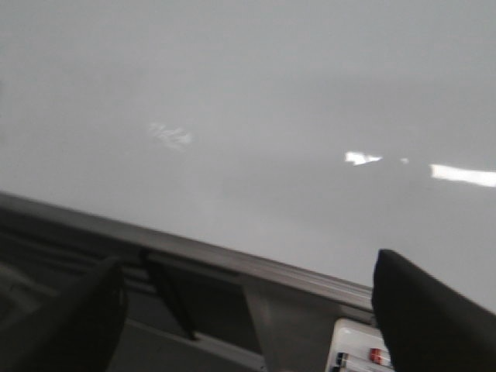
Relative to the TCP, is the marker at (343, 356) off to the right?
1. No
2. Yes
2.
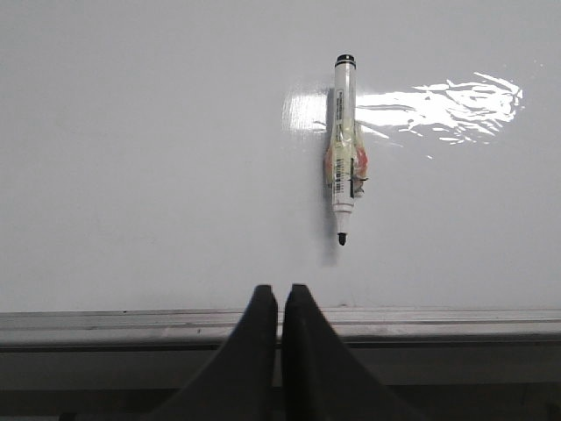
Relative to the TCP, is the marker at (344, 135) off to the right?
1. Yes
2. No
1.
